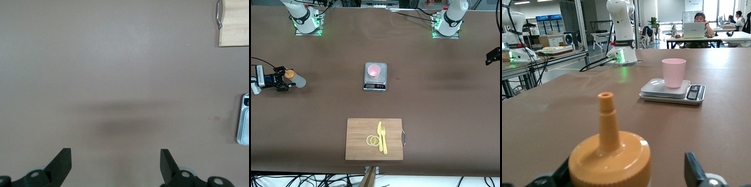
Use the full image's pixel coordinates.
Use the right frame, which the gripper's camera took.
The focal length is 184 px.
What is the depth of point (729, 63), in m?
1.07
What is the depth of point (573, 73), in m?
0.99
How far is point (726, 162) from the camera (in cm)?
32.0
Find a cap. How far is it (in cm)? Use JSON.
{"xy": [609, 165], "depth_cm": 10.9}
